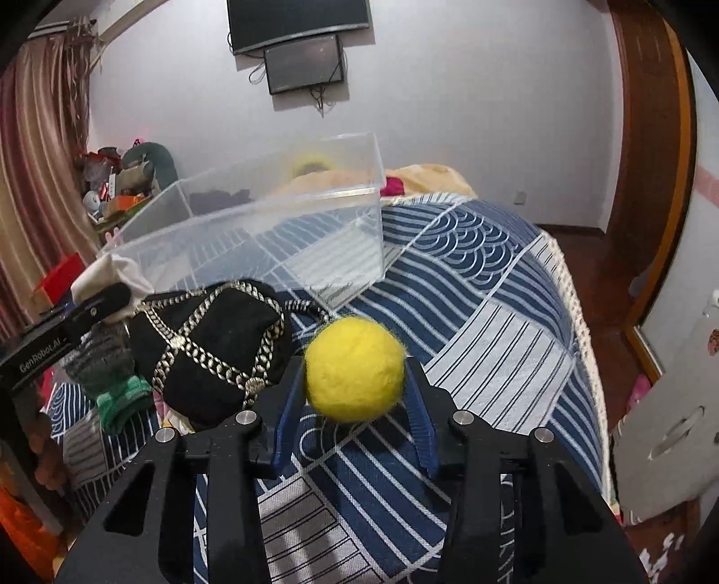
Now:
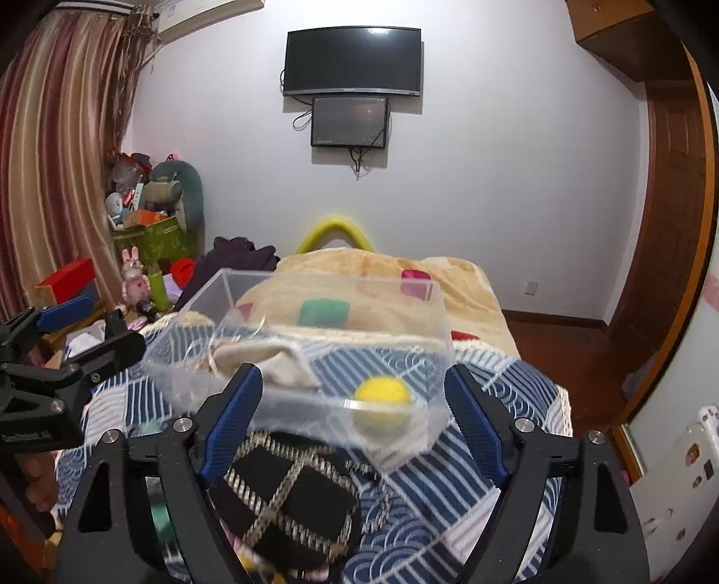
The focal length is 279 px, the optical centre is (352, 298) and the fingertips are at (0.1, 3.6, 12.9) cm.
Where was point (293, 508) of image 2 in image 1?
[204, 335]
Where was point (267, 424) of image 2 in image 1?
[208, 280]
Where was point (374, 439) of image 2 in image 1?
[320, 278]
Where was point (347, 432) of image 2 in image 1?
[292, 276]
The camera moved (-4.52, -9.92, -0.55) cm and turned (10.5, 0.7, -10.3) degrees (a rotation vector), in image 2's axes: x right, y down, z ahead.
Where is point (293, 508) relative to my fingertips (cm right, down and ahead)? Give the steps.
Same point in image 1: (204, 335)
Lens distortion: too large to triangulate
Depth ~ 12.7 cm
Right of the camera ~ -3.4 cm
Down from the camera ~ 12.4 cm
From the fingertips = (right, down, depth) - fingertips = (-3.4, 12.4, 12.7) - (0.1, 3.6, 12.9) = (-3.5, 8.8, -0.2) cm
Would closing now pinch that exact spot? no
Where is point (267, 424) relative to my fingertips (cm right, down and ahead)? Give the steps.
Same point in image 1: (208, 280)
Lens distortion: too large to triangulate
Depth ~ 19.8 cm
Right of the camera ~ -6.7 cm
Down from the camera ~ 10.0 cm
From the fingertips = (right, down, depth) - fingertips = (-6.7, 10.0, 19.8) - (0.1, 3.6, 12.9) = (-6.8, 6.4, 6.9) cm
Would closing now pinch that exact spot? no
